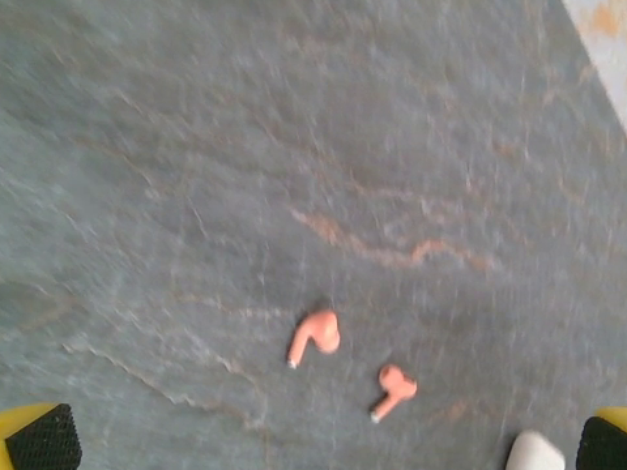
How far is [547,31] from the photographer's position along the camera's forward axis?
16.29 inches

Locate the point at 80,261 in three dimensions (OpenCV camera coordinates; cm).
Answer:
(-8.8, 1.0, 19.5)

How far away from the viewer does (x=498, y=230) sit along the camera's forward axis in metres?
0.37

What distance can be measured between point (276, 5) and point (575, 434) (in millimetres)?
428

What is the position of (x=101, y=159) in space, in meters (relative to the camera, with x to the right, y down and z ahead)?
(-0.082, -0.029, 0.200)

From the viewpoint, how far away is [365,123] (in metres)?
0.29

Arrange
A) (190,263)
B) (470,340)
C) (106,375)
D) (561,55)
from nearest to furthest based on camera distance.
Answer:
(106,375), (190,263), (470,340), (561,55)

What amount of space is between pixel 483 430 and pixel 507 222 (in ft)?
0.49

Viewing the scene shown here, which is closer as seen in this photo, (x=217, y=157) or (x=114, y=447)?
(x=114, y=447)

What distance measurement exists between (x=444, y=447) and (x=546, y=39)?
0.33 metres

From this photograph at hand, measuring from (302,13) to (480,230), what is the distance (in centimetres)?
18.8

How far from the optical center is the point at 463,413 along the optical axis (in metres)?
0.34

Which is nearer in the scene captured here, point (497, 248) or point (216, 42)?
point (216, 42)

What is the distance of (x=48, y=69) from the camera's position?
18.9 centimetres

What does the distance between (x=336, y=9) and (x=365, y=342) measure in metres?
0.18

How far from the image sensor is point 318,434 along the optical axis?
26.6 cm

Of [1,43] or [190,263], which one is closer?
[1,43]

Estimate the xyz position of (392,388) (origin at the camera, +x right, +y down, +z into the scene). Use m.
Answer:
(0.045, 0.087, 0.289)

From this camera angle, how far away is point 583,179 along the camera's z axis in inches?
17.85

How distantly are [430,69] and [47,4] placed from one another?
0.713 feet

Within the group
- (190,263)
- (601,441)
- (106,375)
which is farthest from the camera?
(190,263)

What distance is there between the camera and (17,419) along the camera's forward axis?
8.2cm

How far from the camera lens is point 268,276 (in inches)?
9.74
